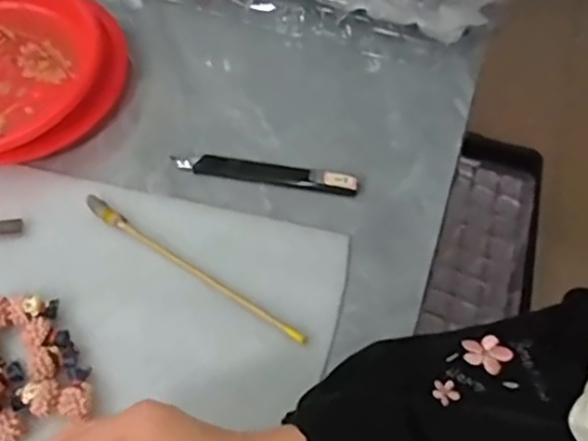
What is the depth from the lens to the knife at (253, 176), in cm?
47.1
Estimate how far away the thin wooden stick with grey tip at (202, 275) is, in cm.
43.0
